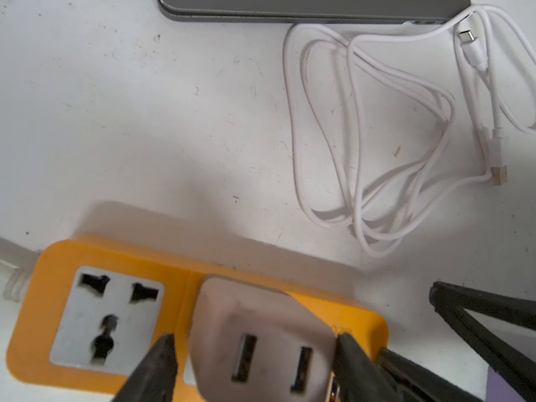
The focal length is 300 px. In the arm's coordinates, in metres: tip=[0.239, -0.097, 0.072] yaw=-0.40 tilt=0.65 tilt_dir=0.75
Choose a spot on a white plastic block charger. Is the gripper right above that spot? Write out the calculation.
White plastic block charger: pixel (259, 333)
Going straight down, the gripper lands at: (250, 347)
Error right in the image ≈ -0.001 m
Error up in the image ≈ 0.008 m
Image right, in the arm's axes = (cos(yaw), sin(yaw)) = (cos(-0.40), sin(-0.40)) = (0.921, -0.389)
Image up, in the arm's axes = (-sin(yaw), cos(yaw)) = (0.389, 0.921)
Move = error right × image right + error up × image up = -0.001 × (0.921, -0.389) + 0.008 × (0.389, 0.921) = (0.002, 0.008) m
New position = tip + move = (0.239, -0.097) + (0.002, 0.008) = (0.241, -0.089) m
Length of the move = √(0.002² + 0.008²) = 0.008 m
Lined up (within 0.02 m)? 0.008 < 0.02, so yes
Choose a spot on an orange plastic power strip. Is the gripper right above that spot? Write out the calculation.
Orange plastic power strip: pixel (37, 309)
Going straight down, the gripper lands at: (250, 347)
Error right in the image ≈ -0.071 m
Error up in the image ≈ 0.008 m
Image right, in the arm's axes = (cos(yaw), sin(yaw)) = (cos(-0.40), sin(-0.40)) = (0.921, -0.389)
Image up, in the arm's axes = (-sin(yaw), cos(yaw)) = (0.389, 0.921)
Move = error right × image right + error up × image up = -0.071 × (0.921, -0.389) + 0.008 × (0.389, 0.921) = (-0.062, 0.035) m
New position = tip + move = (0.239, -0.097) + (-0.062, 0.035) = (0.177, -0.062) m
Length of the move = √((-0.062)² + 0.035²) = 0.071 m
Lined up (within 0.02 m)? 0.071 ≥ 0.02, so no
